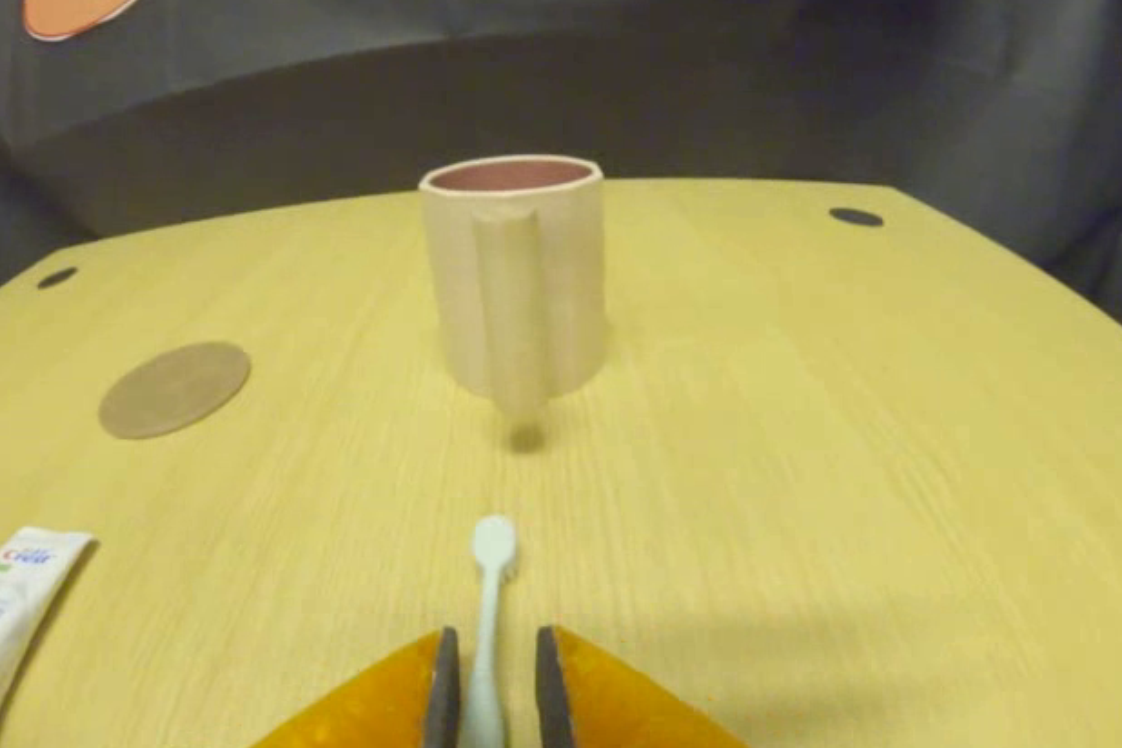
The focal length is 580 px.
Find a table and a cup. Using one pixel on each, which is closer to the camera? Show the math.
Table: pixel (886, 440), depth ≈ 20.9 cm
Cup: pixel (514, 276), depth ≈ 18.4 cm
Depths: 18.4 < 20.9
Closer: cup
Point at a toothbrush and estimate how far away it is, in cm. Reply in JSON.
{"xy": [485, 658], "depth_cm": 14.0}
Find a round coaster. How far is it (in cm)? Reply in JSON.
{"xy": [175, 389], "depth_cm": 28.6}
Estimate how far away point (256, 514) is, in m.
0.202
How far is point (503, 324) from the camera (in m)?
0.197
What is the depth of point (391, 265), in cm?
41.4
